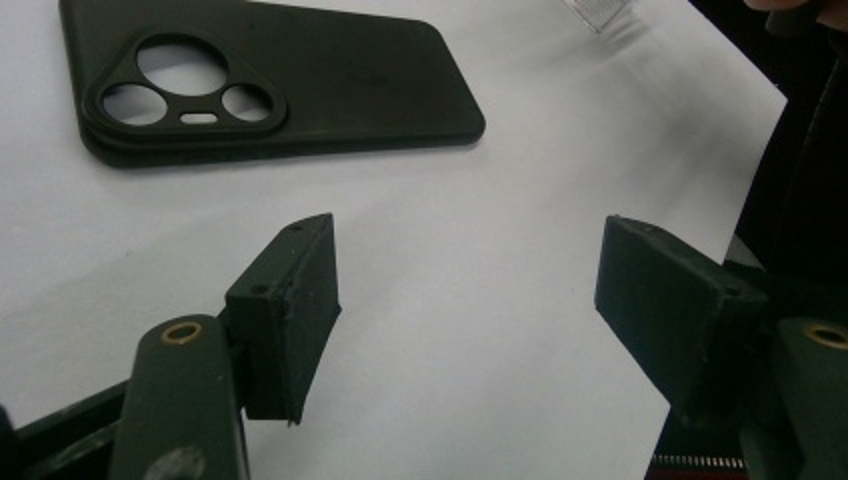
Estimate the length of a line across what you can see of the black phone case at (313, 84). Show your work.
Real size: about 16.1 cm
Edge pixels: (75, 84), (465, 84)
Apparent size = 465 - 75 = 390 px
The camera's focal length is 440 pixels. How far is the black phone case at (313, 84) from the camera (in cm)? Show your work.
Depth = focal length * real size / apparent size = 440 * 16.1 / 390 = 18.2 cm
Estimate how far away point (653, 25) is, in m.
0.397
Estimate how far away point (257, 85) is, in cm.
16.5
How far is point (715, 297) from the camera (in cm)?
7.1
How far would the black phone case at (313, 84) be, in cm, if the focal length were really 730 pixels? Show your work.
Depth = focal length * real size / apparent size = 730 * 16.1 / 390 = 30.1 cm
